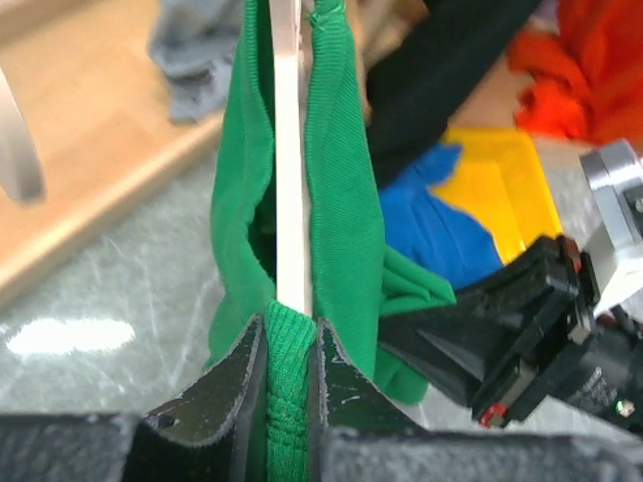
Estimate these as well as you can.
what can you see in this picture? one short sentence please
there's green fabric with a pale wooden strip, two black grippers, a yellow bin, blue, orange, black and grey cloth, and a wooden surface over a speckled floor.
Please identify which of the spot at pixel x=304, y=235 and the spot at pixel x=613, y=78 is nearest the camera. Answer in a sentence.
Measured from the camera, the closer of the spot at pixel x=304, y=235 and the spot at pixel x=613, y=78 is the spot at pixel x=304, y=235.
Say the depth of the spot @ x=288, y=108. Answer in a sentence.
The camera sees the spot @ x=288, y=108 at a depth of 14.6 centimeters.
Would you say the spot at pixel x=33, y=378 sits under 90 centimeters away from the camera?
yes
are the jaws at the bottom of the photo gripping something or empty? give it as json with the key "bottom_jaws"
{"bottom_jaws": "gripping something"}
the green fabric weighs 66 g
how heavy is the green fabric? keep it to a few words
66 g
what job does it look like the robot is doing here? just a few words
handling a piece of clothing or cloth
